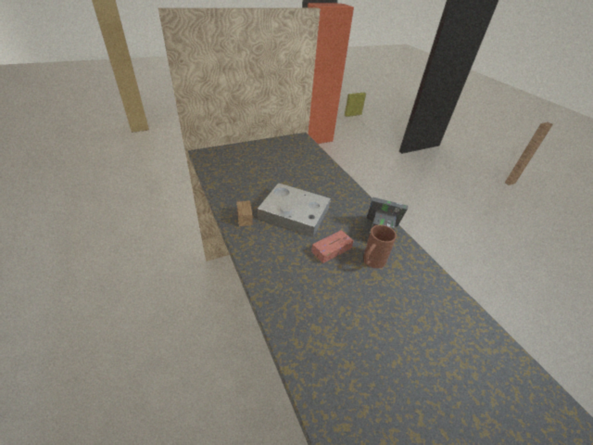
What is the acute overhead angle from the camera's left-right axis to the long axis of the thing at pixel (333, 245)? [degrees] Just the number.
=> 36
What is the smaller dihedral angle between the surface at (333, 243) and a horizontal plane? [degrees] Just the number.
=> 0
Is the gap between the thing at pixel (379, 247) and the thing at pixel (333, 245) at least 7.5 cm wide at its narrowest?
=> No
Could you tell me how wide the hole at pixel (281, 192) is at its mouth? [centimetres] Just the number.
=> 5.3
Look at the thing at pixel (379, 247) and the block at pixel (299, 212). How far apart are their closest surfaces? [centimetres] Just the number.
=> 16.2
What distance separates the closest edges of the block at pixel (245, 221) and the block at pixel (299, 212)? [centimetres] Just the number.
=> 2.0
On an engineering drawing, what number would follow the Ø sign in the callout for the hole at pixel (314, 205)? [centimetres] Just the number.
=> 3.7
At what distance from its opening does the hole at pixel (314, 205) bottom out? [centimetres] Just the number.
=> 0.8
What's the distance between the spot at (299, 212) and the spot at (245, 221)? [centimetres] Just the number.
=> 17.3
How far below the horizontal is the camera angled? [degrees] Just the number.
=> 42
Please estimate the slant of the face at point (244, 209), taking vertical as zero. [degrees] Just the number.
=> 90
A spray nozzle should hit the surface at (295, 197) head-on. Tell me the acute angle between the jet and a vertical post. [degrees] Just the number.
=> 0
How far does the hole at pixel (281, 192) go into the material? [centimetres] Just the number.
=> 1.1
